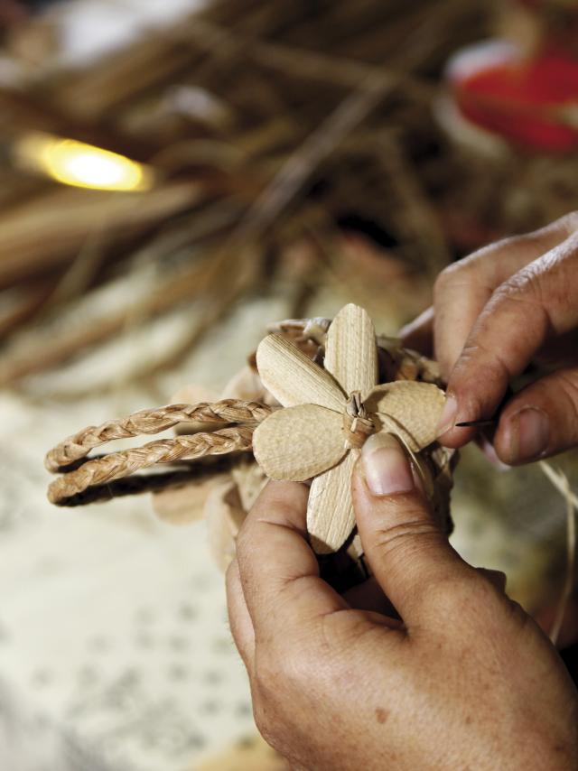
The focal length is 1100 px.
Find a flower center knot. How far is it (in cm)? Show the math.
Position in the image: (356, 422)
Edges: (355, 391), (358, 449)
Apparent size = sqrt((358 - 355)**2 + (449 - 391)**2) = 58 px
Real size ~ 1.9 cm
Depth = focal length * real size / apparent size = 1100 * 1.9 / 58 = 36.0 cm
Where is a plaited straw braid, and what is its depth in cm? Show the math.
Position in the image: (153, 426)
Edges: (46, 455), (272, 408)
Apparent size = sqrt((272 - 46)**2 + (455 - 408)**2) = 231 px
Real size ~ 7.5 cm
Depth = focal length * real size / apparent size = 1100 * 7.5 / 231 = 35.7 cm
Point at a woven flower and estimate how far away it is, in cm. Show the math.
Position in the image: (334, 418)
Edges: (316, 550), (359, 308)
Apparent size = sqrt((359 - 316)**2 + (550 - 308)**2) = 246 px
Real size ~ 8.2 cm
Depth = focal length * real size / apparent size = 1100 * 8.2 / 246 = 36.7 cm
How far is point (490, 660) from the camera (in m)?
0.332
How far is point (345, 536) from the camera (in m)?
0.374
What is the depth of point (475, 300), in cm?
42.3
